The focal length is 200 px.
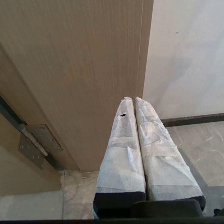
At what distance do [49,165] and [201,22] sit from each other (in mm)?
545

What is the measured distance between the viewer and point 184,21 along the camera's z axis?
43.7cm

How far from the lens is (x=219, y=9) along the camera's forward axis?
419 millimetres

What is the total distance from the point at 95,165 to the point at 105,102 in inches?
13.65

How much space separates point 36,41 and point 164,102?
0.514m

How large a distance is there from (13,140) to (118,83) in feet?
0.810

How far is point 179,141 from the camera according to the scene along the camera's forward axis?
0.783 m

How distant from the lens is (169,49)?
0.498m

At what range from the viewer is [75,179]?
701 mm

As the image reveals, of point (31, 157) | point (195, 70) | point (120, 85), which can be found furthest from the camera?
point (195, 70)

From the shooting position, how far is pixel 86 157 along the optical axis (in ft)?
1.961

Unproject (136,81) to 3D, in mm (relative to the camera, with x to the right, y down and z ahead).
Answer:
(40, -51, 343)

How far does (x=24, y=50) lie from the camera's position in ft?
0.904

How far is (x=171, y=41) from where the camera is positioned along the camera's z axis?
477 mm

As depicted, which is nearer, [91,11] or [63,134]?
[91,11]

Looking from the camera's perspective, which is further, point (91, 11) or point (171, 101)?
point (171, 101)

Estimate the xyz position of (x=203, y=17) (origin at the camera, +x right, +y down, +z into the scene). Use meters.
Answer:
(0.196, -0.202, 0.433)
